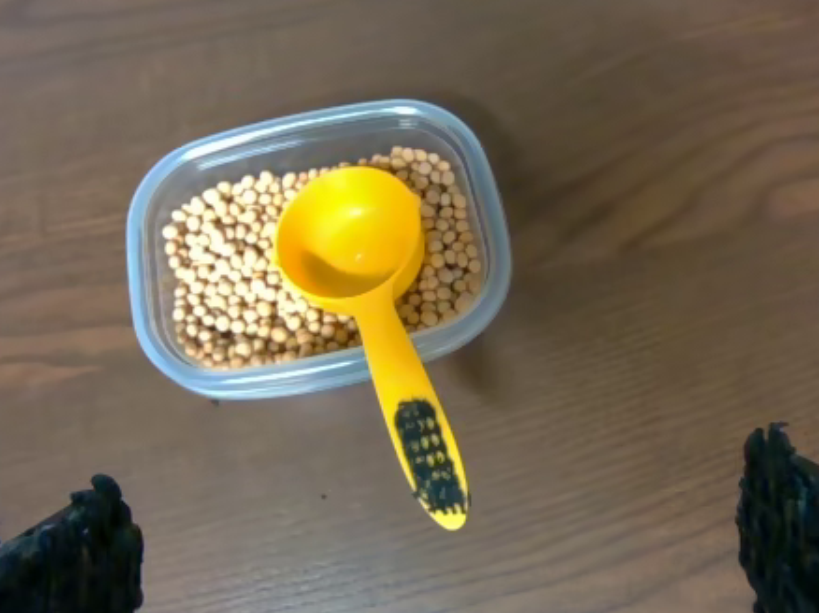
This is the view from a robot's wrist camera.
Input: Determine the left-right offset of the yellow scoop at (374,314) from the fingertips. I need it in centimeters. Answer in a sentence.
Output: Taken left-right from the claw, the yellow scoop at (374,314) is located 1.7 centimeters to the left.
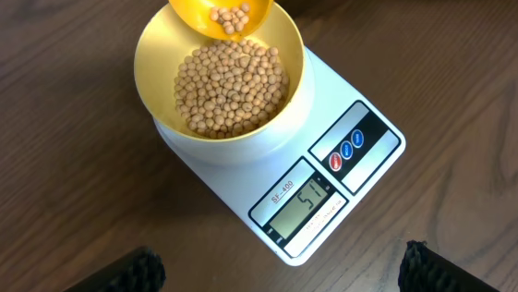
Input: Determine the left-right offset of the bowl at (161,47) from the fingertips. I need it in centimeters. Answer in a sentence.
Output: Taken left-right from the claw, the bowl at (161,47) is located 9.2 centimeters to the left.
